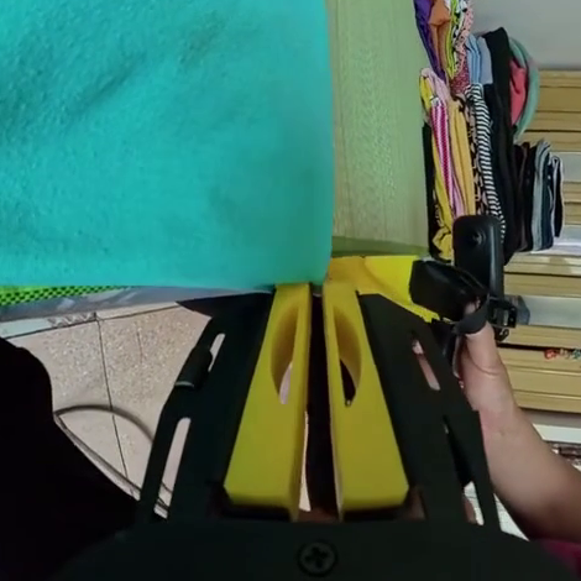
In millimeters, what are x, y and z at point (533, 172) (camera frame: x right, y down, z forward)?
(1424, -709, 1685)

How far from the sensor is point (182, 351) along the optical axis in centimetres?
110.2

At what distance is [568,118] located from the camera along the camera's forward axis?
6.601ft

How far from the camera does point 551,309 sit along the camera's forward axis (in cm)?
227.7

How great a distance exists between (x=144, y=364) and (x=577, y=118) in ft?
10.743

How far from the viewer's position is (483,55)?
1.773m

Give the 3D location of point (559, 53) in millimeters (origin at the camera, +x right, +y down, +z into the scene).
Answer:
(2052, -1872, 1824)

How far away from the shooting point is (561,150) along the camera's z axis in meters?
2.092

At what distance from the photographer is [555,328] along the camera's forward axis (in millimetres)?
2215

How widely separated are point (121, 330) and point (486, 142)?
1256mm

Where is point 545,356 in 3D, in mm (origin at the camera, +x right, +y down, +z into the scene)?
(2000, 518, 2257)

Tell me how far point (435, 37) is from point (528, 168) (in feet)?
3.370

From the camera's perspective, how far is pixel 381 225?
76.5 centimetres

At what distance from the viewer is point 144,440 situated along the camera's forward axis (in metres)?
0.993

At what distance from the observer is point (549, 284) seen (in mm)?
2273
